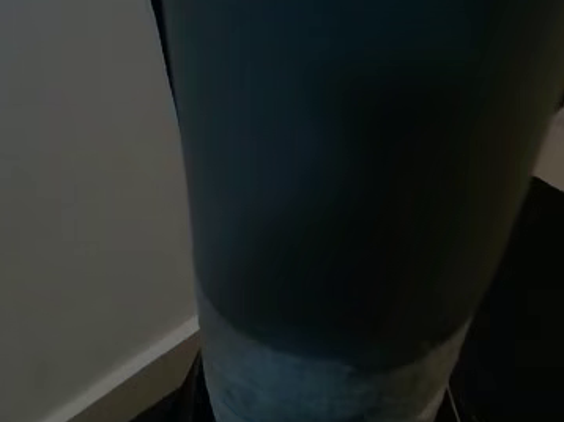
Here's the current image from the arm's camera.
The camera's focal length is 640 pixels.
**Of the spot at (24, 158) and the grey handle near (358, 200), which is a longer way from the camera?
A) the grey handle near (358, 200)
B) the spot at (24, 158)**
B) the spot at (24, 158)

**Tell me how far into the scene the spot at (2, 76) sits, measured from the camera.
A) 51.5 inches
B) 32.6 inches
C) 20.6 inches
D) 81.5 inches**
C) 20.6 inches

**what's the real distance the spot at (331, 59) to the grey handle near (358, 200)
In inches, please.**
0.5 inches.

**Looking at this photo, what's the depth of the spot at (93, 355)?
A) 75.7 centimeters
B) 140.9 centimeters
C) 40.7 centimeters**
A) 75.7 centimeters

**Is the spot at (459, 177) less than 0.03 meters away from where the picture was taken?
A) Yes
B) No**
B) No

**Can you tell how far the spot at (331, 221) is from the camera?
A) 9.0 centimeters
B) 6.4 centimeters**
B) 6.4 centimeters

